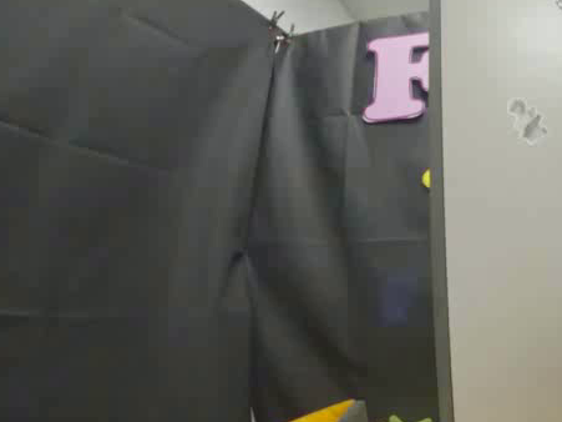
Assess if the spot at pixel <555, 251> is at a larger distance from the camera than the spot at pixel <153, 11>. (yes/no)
No
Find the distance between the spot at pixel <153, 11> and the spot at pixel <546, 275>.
Around 112.6 cm, point to point.
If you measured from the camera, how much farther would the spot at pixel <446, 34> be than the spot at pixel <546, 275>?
Approximately 12.2 cm.
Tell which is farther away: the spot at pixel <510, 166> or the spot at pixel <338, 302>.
That would be the spot at pixel <338, 302>.
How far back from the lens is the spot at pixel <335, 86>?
Somewhere near 115.8 cm.
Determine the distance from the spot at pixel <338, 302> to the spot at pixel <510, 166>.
71.8 cm or so.
